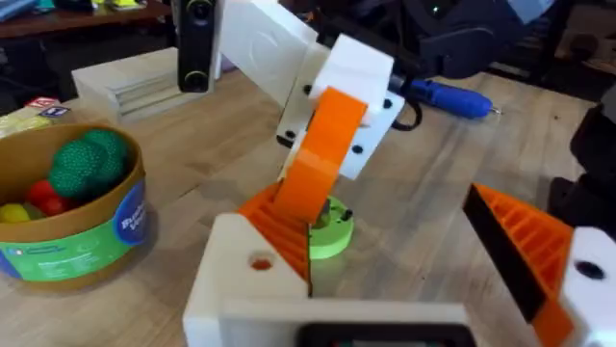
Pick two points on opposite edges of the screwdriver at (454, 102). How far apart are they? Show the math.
True size ~ 4.6 cm
Edges: (452, 113), (458, 88)
Size in pixels = sqrt((458 - 452)**2 + (113 - 88)**2) = 26 px
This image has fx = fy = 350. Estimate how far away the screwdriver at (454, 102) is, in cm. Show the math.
Depth = focal length * true size / size in pixels = 350 * 4.6 / 26 = 61.9 cm
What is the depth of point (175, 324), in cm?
29.4
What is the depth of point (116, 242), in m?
0.298
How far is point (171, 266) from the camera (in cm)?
33.9
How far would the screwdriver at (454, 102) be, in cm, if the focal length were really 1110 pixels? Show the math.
Depth = focal length * true size / size in pixels = 1110 * 4.6 / 26 = 196.4 cm
